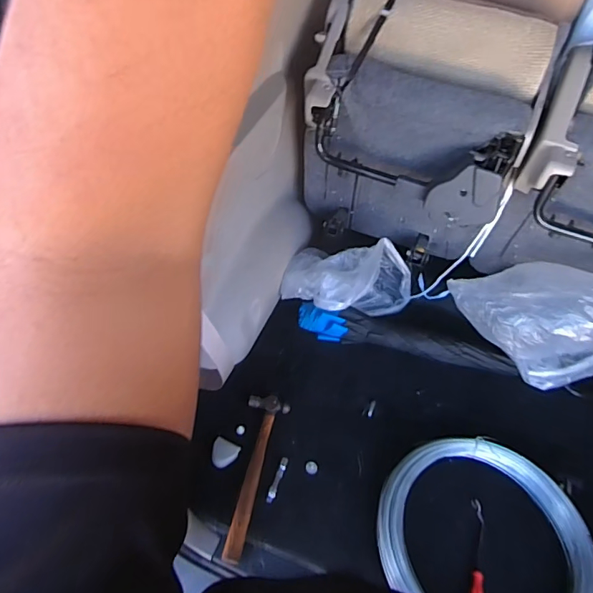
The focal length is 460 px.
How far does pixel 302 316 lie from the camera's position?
1.213 metres

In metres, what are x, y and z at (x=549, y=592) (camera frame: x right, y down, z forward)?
(0.496, 0.580, 0.901)

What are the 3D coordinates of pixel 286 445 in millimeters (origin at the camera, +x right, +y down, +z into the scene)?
(-22, 332, 1026)

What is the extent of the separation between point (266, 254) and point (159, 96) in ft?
3.394

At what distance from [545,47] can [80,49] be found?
990 mm

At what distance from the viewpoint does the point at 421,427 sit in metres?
1.114

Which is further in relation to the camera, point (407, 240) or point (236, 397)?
point (407, 240)

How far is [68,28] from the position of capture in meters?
0.135

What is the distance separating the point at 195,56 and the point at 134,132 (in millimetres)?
31

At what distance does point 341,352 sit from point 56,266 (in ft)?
3.555

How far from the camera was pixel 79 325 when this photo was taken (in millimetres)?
157

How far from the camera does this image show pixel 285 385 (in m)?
1.130

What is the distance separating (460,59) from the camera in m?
0.949

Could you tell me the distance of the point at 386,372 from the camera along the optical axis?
3.910ft

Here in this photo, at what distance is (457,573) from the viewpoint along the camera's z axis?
90.8cm

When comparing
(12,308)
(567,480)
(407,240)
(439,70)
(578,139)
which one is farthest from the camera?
(407,240)

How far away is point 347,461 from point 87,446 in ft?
3.103

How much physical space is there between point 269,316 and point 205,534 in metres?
0.528

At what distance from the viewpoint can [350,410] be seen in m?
1.127

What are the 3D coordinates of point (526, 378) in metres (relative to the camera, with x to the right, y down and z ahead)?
(0.572, 0.204, 1.145)

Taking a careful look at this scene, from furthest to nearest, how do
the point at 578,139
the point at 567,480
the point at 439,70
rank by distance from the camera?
the point at 567,480
the point at 439,70
the point at 578,139

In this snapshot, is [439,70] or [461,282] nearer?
[439,70]
